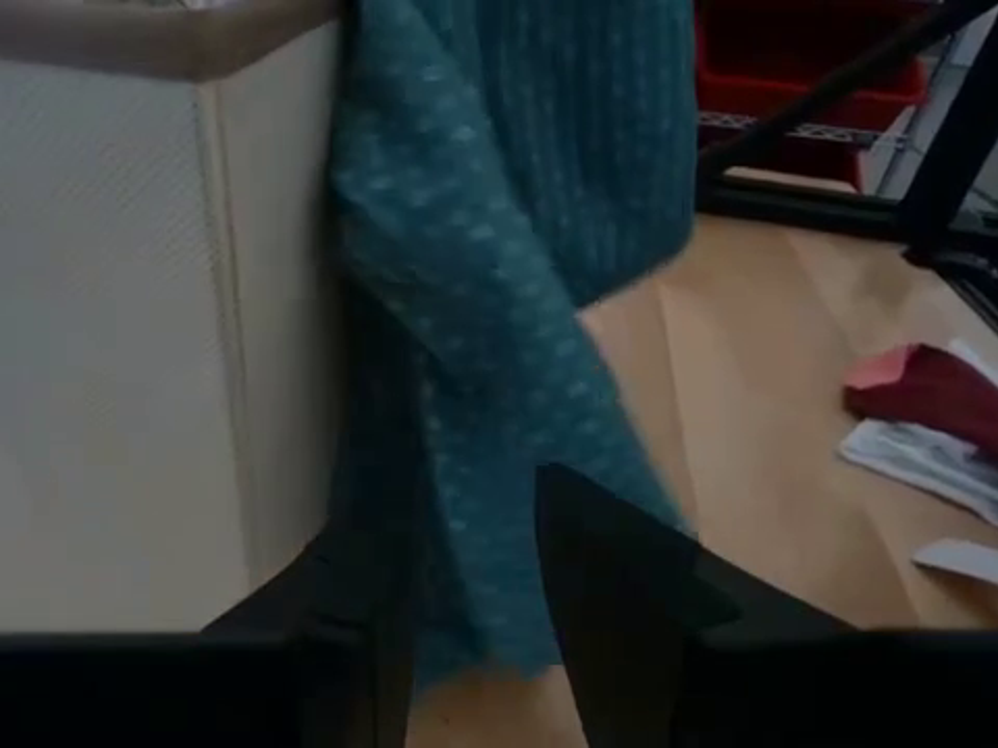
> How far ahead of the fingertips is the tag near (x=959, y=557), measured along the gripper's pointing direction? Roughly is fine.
About 155 mm
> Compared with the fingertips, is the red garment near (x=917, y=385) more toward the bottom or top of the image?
Top
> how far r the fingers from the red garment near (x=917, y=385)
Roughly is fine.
About 377 mm
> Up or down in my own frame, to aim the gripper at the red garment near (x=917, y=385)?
Down
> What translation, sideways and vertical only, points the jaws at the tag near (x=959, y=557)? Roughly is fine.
Right 228 mm and down 119 mm
